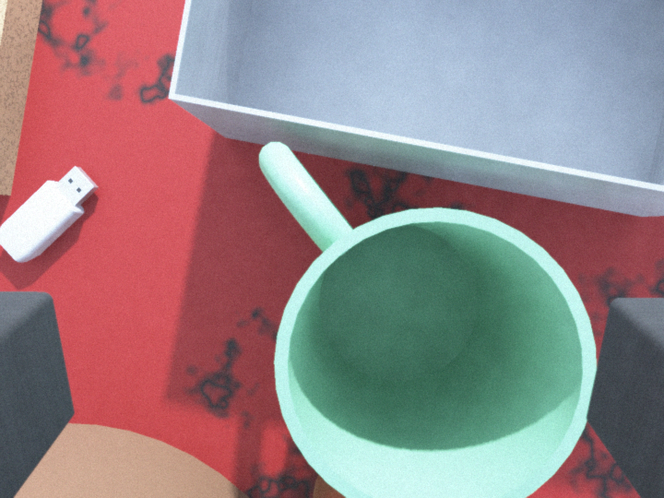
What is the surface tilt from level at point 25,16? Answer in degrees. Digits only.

90

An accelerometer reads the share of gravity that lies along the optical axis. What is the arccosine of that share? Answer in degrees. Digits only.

4

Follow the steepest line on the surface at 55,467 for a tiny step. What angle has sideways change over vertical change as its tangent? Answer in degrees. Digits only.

0

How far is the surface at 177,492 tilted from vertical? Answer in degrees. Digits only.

0

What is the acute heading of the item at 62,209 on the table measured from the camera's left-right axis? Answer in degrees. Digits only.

42

